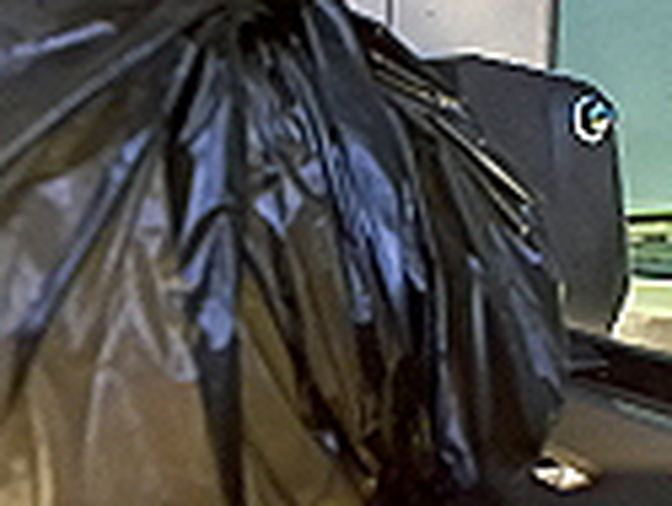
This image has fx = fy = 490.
> How much further from the lens than the point at <465, 94> is the point at <653, 142> in inches?
7.9 inches.
> Estimate the distance that separates the point at <465, 94> and the point at <594, 164>. In inches, please.
7.4 inches.
> Find the distance between the point at <588, 261> and the camera. In inches, please.
22.3 inches.
> Tell me the distance from the camera to the point at <561, 142>. In inches, please.
22.2 inches.
> Guess how far the point at <637, 61> is from the lens. In inches, please.
29.4 inches.
> Is it the point at <594, 164> or the point at <658, 56> that's farther from the camera?
The point at <658, 56>.
> Quick check: how far is the point at <637, 61> from the point at <658, 56> in inches?
1.3 inches.
